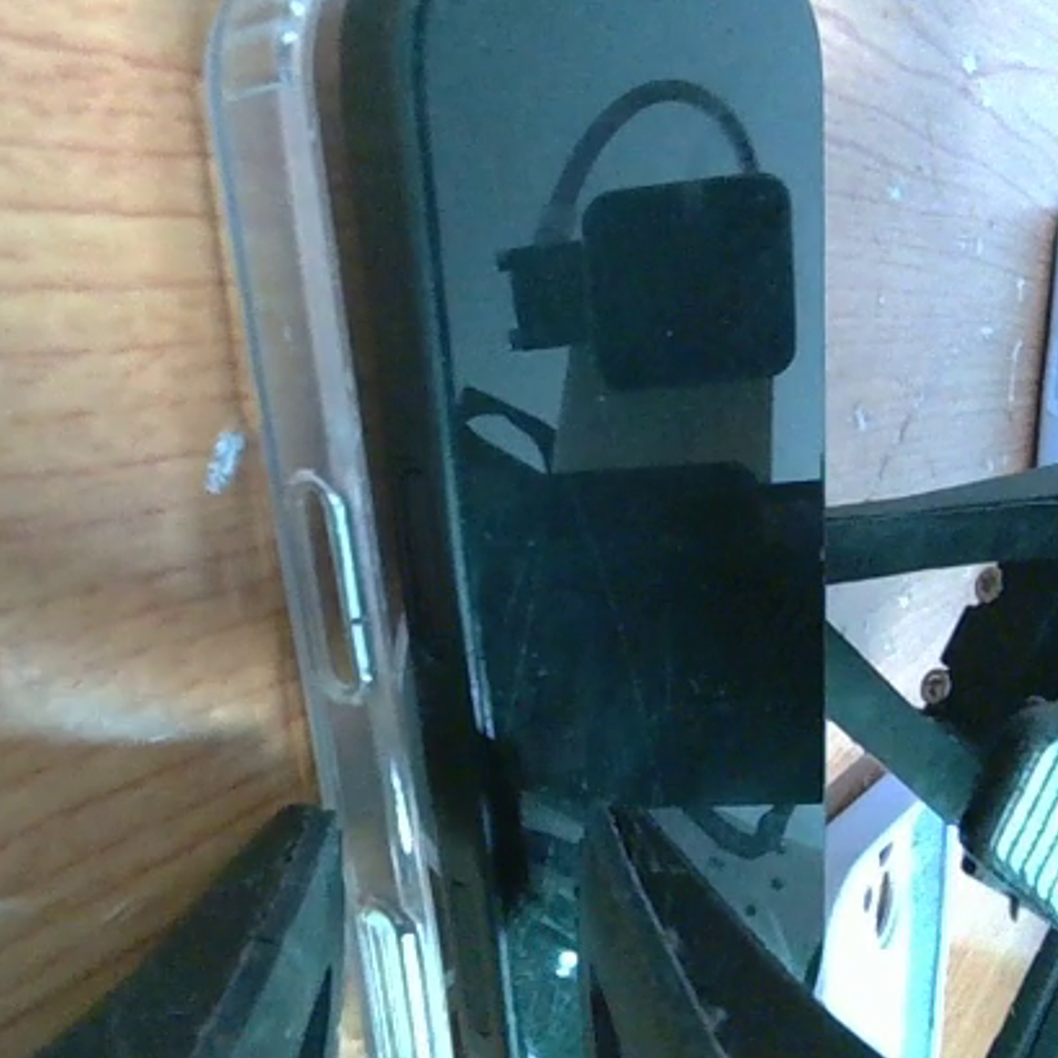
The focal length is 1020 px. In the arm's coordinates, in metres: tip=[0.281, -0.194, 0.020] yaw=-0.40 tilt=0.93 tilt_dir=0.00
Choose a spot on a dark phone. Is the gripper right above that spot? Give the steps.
Dark phone: pixel (585, 117)
Where the gripper would land: (461, 867)
Error right in the picture ~ 0.008 m
Error up in the picture ~ 0.069 m
Picture right, in the arm's axes = (cos(yaw), sin(yaw)) = (cos(-0.40), sin(-0.40)) = (0.921, -0.389)
Picture up, in the arm's axes = (-sin(yaw), cos(yaw)) = (0.389, 0.921)
Move = error right * picture right + error up * picture up = 0.008 * (0.921, -0.389) + 0.069 * (0.389, 0.921) = (0.034, 0.060) m
New position = tip + move = (0.281, -0.194) + (0.034, 0.060) = (0.315, -0.134) m
Length of the move = sqrt(0.034**2 + 0.060**2) = 0.069 m
Lined up (within 0.02 m)? 0.069 >= 0.02, so no
